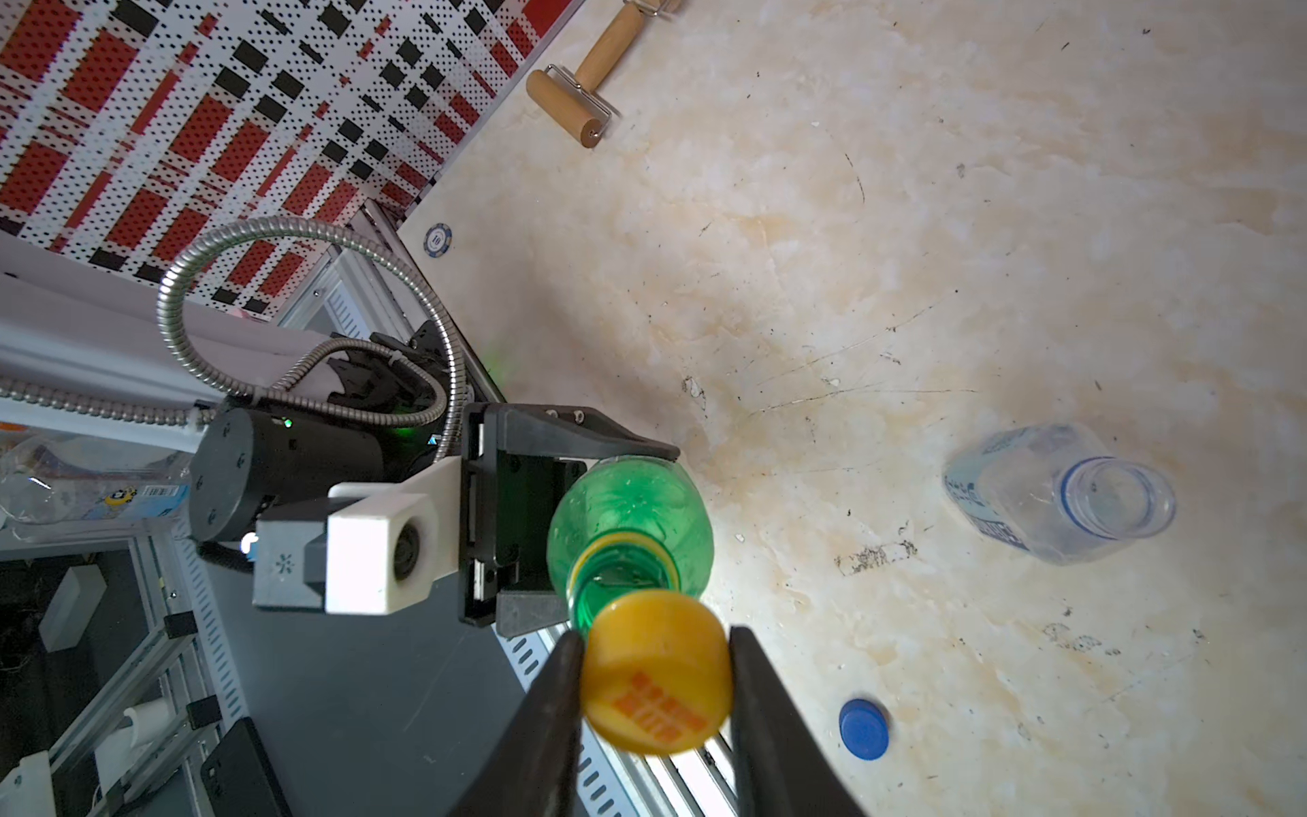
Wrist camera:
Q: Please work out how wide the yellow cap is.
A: I'd say 2.7 cm.
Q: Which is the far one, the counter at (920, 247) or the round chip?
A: That's the round chip.
